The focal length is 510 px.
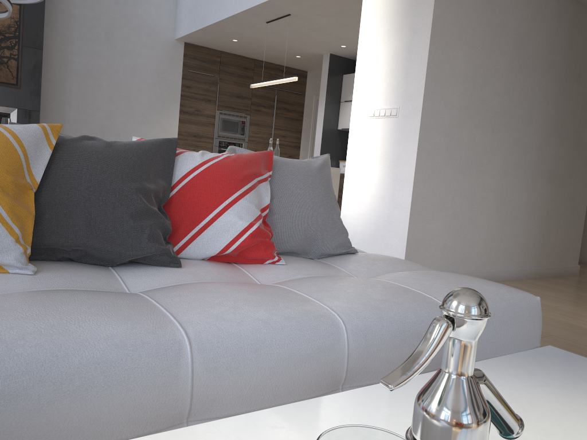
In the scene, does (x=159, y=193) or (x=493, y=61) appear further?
(x=493, y=61)

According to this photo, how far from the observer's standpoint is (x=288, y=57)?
777 centimetres

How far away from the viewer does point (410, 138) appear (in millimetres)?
3634

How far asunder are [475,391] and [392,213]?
3.59 metres

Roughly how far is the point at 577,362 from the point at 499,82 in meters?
3.51

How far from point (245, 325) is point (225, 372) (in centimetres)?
11

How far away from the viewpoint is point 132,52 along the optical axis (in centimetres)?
703

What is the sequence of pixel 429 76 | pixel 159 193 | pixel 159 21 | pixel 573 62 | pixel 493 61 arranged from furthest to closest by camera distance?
pixel 159 21
pixel 573 62
pixel 493 61
pixel 429 76
pixel 159 193

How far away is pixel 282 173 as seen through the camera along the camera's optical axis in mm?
2003

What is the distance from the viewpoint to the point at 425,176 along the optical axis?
3.66 m

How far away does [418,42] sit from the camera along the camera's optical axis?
359cm

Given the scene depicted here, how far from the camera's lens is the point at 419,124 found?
356cm

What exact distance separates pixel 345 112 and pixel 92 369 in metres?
6.83

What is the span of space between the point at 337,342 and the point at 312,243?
81 cm

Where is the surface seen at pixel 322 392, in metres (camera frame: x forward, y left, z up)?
(1.22, -0.07, -0.41)

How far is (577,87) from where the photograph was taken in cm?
469

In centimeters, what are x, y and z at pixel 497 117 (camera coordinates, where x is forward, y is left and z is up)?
(406, -163, 82)

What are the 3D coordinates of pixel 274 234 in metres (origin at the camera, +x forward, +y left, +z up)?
(1.90, 0.07, -0.05)

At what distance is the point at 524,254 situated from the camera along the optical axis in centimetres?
454

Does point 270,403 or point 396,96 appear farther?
point 396,96

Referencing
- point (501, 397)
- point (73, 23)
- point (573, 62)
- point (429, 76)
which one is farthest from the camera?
point (73, 23)

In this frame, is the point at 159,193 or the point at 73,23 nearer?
the point at 159,193

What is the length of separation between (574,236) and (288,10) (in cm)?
377
